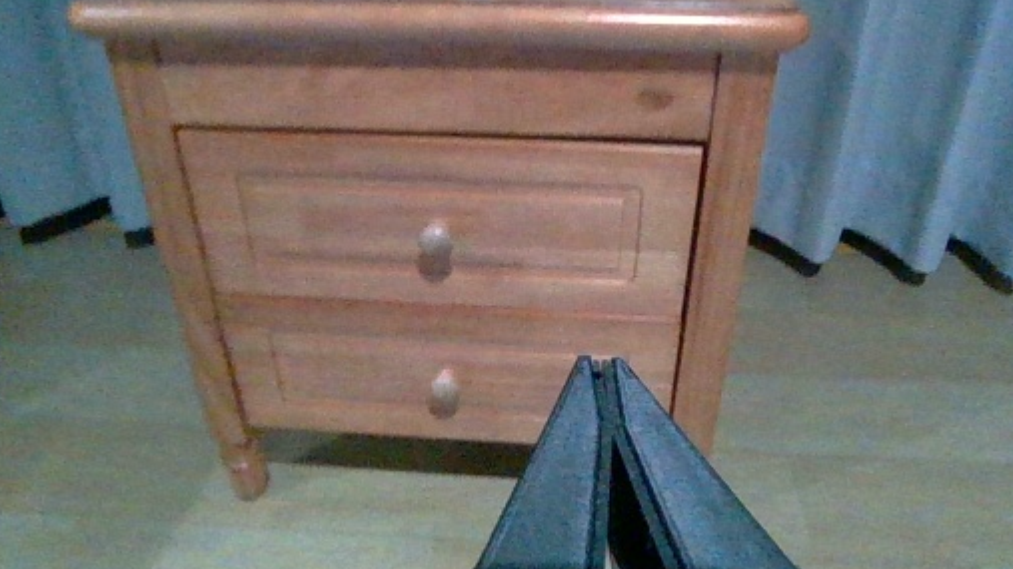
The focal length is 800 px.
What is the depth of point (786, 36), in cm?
47.8
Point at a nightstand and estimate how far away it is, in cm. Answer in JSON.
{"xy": [430, 188], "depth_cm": 56.4}
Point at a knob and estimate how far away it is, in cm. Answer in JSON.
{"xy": [442, 404], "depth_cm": 66.3}
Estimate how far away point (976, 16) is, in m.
0.901
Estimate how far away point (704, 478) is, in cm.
7.7
